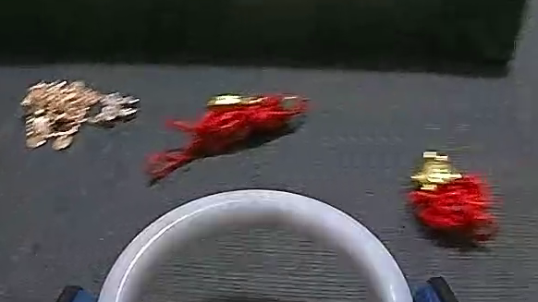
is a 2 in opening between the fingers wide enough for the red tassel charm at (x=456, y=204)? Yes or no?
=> yes
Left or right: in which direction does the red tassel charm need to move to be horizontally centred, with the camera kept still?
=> left
